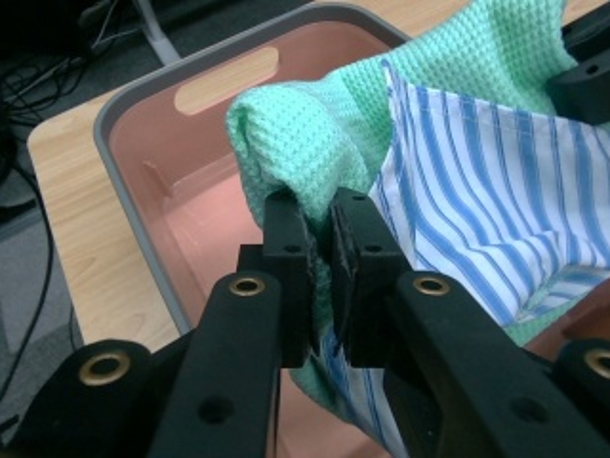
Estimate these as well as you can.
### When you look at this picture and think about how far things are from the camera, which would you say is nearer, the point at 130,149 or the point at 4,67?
The point at 130,149

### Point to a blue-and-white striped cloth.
502,191

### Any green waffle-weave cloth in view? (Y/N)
Y

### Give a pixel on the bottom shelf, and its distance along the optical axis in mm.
No bottom shelf in view, so I can't say.

